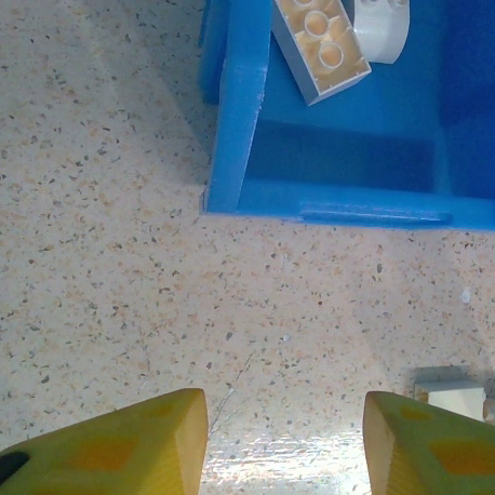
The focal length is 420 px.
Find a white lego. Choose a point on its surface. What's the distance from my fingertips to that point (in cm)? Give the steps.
Where the fingertips would meet: at (284, 413), depth ≈ 9.3 cm
White lego: at (313, 31), depth ≈ 20.6 cm
Forward = object depth - fingertip depth = 20.6 - 9.3 = 11.3 cm
Right of the fingertips ≈ 1.6 cm
Down from the fingertips ≈ -14.6 cm
Total distance = √(forward² + right² + down²) = √(11.3² + 1.6² + (-14.6)²) = 18.5 cm
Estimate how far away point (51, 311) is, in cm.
20.3
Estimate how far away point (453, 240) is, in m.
0.259
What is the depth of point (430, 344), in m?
0.258
